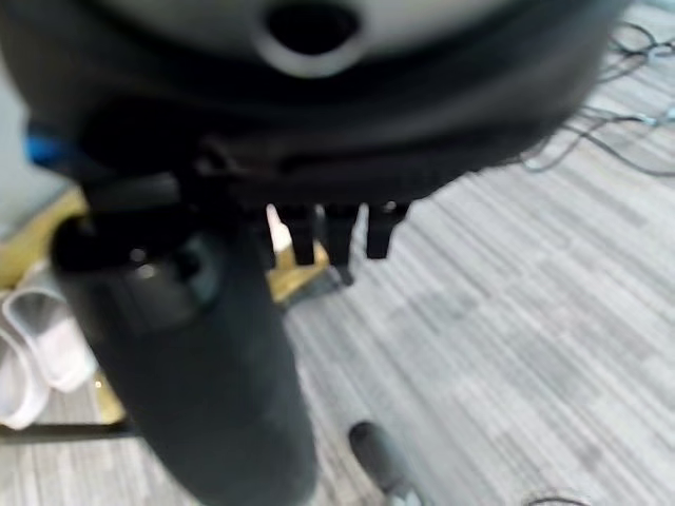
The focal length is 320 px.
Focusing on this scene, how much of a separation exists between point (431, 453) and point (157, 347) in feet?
1.908

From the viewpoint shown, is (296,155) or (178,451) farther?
(178,451)

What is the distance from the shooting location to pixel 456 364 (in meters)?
0.573

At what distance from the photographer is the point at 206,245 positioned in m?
0.073

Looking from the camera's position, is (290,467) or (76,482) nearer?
(290,467)

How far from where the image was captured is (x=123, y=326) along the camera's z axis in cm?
6.9

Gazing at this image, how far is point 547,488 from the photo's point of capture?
0.474 metres

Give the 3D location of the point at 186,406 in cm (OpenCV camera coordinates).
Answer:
(-4.0, 3.8, 8.5)

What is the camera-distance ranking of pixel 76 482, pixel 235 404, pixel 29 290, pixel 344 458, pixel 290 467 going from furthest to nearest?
pixel 76 482 → pixel 344 458 → pixel 29 290 → pixel 290 467 → pixel 235 404

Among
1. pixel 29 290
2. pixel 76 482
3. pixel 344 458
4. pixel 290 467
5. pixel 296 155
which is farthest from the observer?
pixel 76 482

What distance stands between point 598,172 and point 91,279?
0.838m

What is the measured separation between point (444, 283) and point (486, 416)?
0.801 feet

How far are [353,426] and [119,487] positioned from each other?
0.530 m

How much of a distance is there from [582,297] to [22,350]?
0.914 meters

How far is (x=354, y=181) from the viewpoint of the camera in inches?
2.55

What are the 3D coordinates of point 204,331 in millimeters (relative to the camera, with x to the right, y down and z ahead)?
(-32, 16, 76)

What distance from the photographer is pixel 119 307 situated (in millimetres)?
67

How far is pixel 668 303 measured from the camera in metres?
0.524

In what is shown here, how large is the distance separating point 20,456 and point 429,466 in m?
0.994

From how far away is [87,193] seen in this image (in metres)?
0.067

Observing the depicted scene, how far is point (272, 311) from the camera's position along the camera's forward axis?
0.094 m

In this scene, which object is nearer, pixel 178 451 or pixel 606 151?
pixel 178 451

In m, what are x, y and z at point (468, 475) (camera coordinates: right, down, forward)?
(0.211, 0.336, 0.506)
